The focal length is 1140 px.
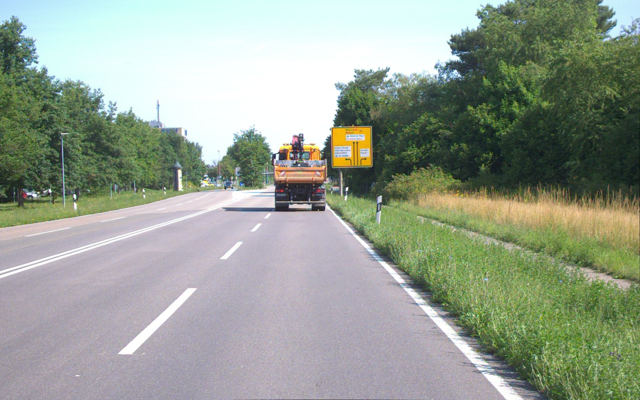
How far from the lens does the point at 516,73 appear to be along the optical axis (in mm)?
73938

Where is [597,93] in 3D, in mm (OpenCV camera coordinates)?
(14926, -5453, 61047)

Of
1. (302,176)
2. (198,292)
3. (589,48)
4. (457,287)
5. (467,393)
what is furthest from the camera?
(589,48)

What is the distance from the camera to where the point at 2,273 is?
17896 mm

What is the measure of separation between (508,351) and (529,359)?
72cm

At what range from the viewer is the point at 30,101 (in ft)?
244

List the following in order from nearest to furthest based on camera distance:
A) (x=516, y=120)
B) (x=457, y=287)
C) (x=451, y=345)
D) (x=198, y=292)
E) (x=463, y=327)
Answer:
(x=451, y=345)
(x=463, y=327)
(x=457, y=287)
(x=198, y=292)
(x=516, y=120)

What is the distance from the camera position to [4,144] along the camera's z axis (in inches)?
2841

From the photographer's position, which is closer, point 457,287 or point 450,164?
point 457,287

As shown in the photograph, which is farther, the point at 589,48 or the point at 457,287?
the point at 589,48

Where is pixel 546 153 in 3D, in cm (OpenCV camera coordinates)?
(1315, -244, 6577)

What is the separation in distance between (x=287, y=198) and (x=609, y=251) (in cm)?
3484

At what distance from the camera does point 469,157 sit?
7391cm

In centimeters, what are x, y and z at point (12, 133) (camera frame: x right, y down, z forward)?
(-1921, -389, 7186)

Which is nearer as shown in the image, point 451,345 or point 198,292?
point 451,345

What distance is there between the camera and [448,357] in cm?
978

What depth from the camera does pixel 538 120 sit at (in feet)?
218

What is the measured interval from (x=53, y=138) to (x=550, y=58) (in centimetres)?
3285

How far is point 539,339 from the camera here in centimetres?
893

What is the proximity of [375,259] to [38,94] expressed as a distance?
5697 cm

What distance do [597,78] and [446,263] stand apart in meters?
47.3

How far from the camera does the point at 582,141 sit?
61.8 m

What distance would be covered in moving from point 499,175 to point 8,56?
1254 inches
